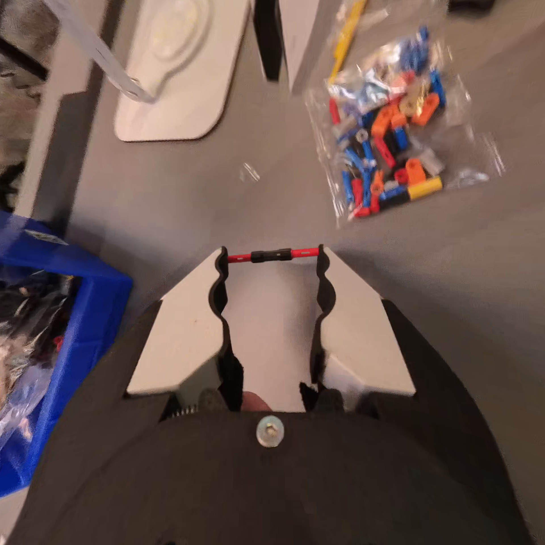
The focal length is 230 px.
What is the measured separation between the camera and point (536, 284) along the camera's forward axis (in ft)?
0.382

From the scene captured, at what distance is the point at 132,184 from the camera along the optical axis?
0.264 meters

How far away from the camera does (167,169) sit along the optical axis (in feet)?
0.792

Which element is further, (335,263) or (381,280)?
(381,280)

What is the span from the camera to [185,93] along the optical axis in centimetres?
23.6

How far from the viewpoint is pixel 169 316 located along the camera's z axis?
0.273ft

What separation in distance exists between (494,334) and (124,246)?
324 mm

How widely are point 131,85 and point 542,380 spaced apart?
15.13 inches

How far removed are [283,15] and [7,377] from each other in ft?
1.042

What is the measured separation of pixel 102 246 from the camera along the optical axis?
0.278 m

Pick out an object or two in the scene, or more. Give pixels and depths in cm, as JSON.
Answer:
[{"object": "white board", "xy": [182, 88], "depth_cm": 23.8}]

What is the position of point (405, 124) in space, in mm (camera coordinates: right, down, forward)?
(86, -95, 147)

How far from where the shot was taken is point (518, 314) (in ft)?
0.388

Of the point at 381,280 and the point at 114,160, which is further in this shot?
the point at 114,160

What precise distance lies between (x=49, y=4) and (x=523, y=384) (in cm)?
38.1

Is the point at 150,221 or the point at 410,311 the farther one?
the point at 150,221

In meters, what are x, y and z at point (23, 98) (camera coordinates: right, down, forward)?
(-2.495, -1.743, 2.288)

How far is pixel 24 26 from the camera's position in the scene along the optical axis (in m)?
2.332
